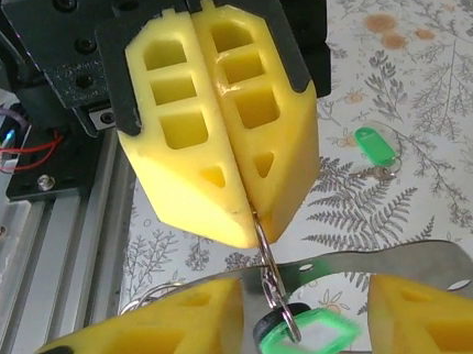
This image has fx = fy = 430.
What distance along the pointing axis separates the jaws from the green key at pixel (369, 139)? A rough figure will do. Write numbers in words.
twenty-eight centimetres
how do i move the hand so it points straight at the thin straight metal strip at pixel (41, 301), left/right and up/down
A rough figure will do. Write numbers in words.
left by eighteen centimetres; down by seventeen centimetres
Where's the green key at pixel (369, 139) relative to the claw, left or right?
right
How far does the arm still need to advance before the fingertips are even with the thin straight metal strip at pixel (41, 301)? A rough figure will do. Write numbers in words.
sixteen centimetres
